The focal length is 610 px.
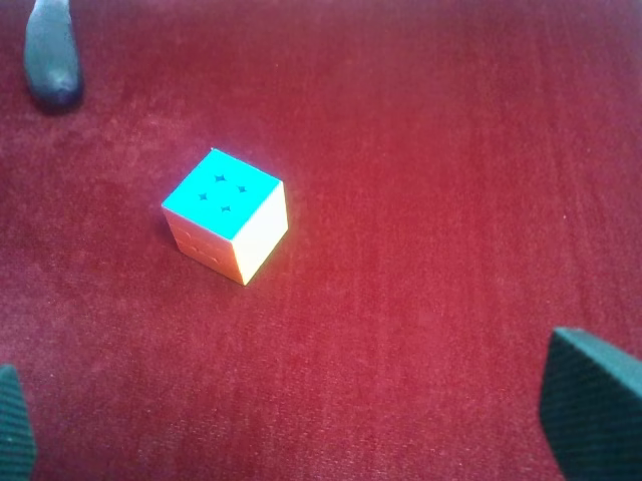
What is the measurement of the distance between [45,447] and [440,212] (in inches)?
11.69

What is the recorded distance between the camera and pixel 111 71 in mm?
532

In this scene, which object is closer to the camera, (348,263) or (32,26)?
(348,263)

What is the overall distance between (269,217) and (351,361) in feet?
0.348

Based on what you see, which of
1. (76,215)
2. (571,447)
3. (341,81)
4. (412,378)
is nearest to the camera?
(571,447)

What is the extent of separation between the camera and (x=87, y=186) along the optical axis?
0.464 m

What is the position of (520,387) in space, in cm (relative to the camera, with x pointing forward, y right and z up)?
(37.7, 11.7, -8.2)

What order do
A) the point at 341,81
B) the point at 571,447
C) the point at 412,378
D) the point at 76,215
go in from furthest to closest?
1. the point at 341,81
2. the point at 76,215
3. the point at 412,378
4. the point at 571,447

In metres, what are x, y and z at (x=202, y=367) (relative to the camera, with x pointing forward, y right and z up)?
(0.385, -0.078, -0.071)

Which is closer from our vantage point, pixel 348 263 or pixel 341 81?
pixel 348 263

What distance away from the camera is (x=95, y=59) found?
0.541 m

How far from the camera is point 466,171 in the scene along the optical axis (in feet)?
1.541

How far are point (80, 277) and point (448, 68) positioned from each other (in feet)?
1.123

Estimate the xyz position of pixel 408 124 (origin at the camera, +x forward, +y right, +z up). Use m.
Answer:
(0.497, 0.066, 0.104)

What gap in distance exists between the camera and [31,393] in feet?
1.233

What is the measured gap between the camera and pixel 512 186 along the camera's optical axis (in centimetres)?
46.1

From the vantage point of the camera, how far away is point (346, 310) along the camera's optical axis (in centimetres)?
40.6

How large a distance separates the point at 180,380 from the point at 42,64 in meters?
0.283

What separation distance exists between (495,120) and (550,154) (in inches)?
2.06

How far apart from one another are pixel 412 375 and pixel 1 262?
289mm

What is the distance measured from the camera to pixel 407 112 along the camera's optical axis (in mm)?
504

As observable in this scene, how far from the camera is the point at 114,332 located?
39.8 cm
